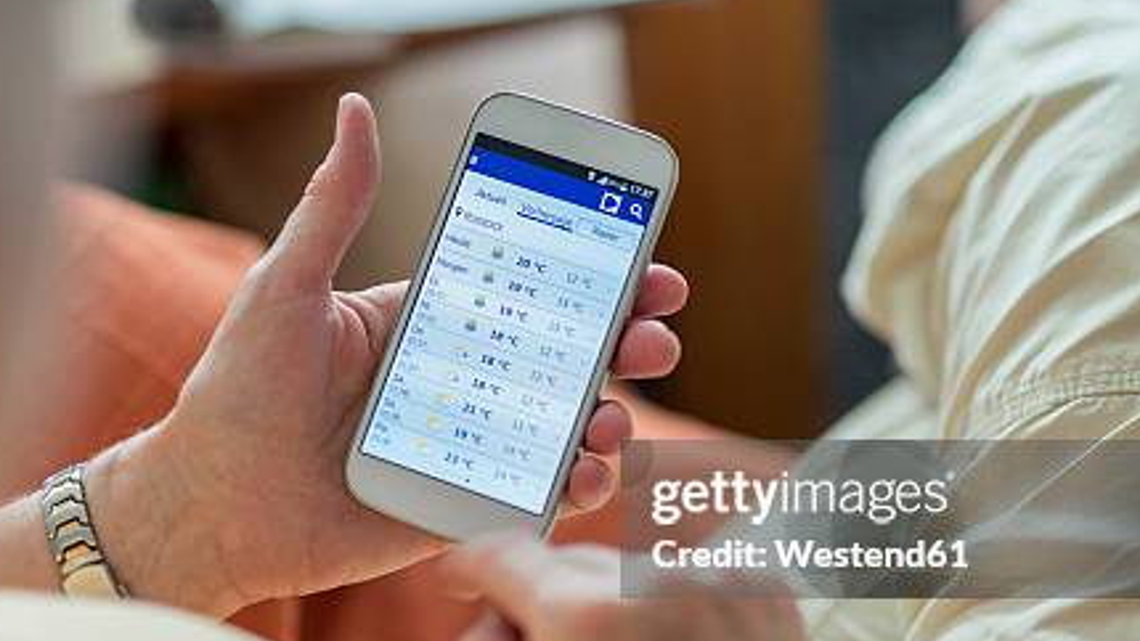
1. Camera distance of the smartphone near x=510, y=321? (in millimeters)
Around 810 millimeters
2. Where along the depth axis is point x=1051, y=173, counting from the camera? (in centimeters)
Around 86.1 centimeters
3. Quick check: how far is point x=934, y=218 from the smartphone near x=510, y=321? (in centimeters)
Around 18.5 centimeters
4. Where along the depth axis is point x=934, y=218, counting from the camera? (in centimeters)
Around 92.2 centimeters
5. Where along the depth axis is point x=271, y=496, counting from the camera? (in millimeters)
Around 810 millimeters
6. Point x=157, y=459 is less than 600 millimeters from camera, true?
No
